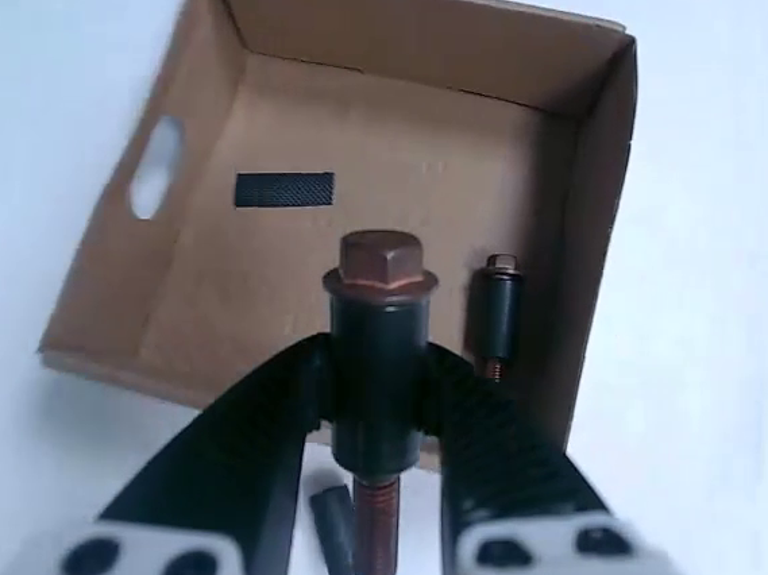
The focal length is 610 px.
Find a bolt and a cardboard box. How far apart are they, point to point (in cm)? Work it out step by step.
Bolt: pixel (377, 500), depth ≈ 13.9 cm
Cardboard box: pixel (466, 118), depth ≈ 30.7 cm
Gap in the image plane ≈ 13.5 cm
Depth gap = 30.7 - 13.9 = 16.8 cm
Straight-line distance = √(gap in the image plane² + depth gap²) = √(13.5² + 16.8²) = 21.6 cm
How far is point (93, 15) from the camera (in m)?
0.344
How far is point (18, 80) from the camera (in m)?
0.335
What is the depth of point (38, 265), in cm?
30.2
